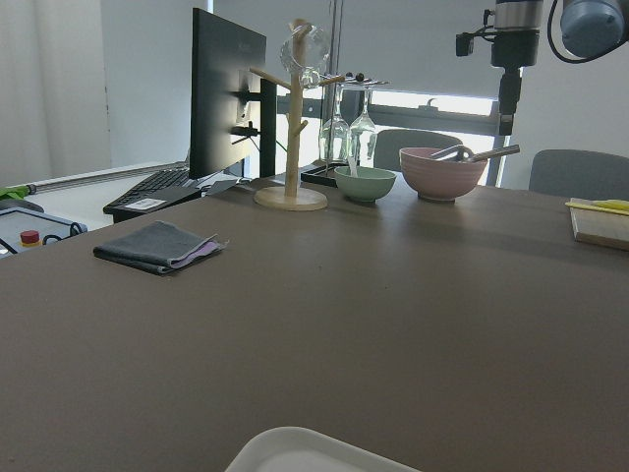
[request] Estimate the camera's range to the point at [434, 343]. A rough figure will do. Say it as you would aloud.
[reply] Forty-six centimetres.
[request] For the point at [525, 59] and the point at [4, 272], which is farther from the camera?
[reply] The point at [525, 59].
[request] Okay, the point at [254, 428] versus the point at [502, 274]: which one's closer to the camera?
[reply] The point at [254, 428].
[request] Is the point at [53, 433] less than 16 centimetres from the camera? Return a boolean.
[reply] False
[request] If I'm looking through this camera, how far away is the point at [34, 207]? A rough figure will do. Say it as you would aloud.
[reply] One hundred one centimetres.
